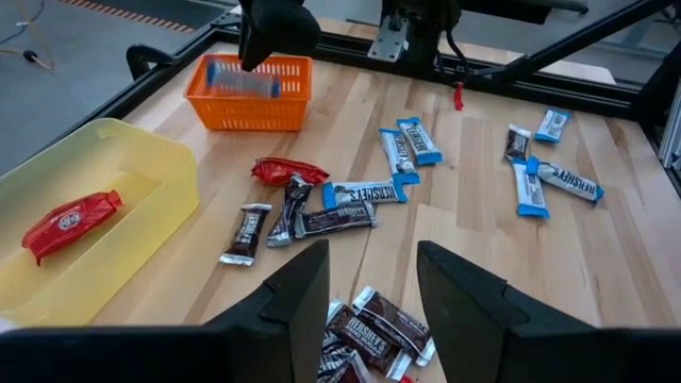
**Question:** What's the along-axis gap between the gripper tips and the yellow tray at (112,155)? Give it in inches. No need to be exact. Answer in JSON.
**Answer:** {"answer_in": 11}

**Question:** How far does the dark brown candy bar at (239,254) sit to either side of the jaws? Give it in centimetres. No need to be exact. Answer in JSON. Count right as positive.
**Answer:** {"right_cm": -11}

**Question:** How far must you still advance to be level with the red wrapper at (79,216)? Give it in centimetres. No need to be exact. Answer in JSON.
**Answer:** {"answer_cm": 20}

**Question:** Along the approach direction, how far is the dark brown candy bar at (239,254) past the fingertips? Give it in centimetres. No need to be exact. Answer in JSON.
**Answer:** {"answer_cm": 19}

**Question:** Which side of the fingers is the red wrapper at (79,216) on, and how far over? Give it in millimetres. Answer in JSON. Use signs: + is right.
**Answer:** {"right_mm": -261}

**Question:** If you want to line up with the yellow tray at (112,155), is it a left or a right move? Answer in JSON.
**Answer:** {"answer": "left"}

